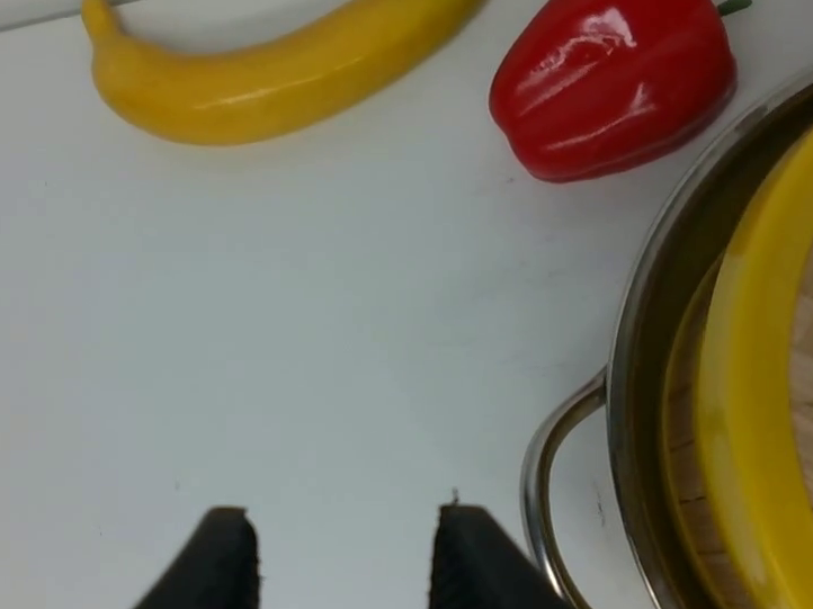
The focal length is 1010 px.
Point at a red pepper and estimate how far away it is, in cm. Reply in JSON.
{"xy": [614, 82], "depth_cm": 36.8}
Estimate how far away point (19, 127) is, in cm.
46.9
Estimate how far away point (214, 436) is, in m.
0.422
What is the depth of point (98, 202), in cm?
45.5
